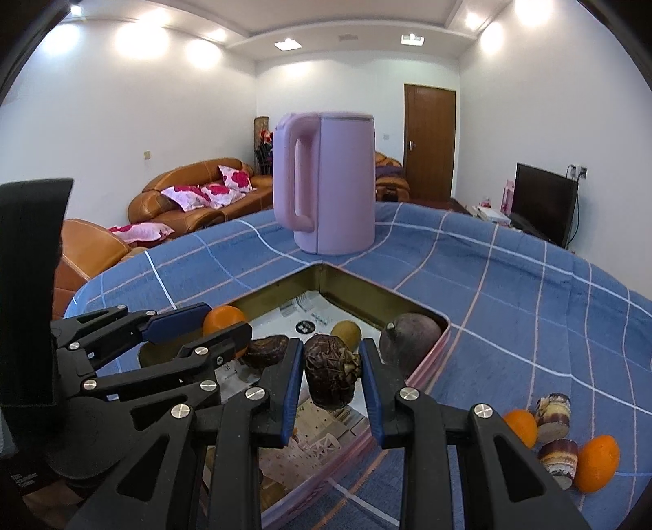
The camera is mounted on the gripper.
- the dark wrinkled fruit located at (x=332, y=377) camera distance (metres): 0.1
- point (x=380, y=168) depth value (metres): 3.2
- point (x=191, y=192) observed depth (metres): 1.9
- point (x=135, y=357) depth from viewpoint (metres): 0.2
- depth of point (x=318, y=365) (metres): 0.1
- point (x=459, y=112) depth value (metres): 3.0
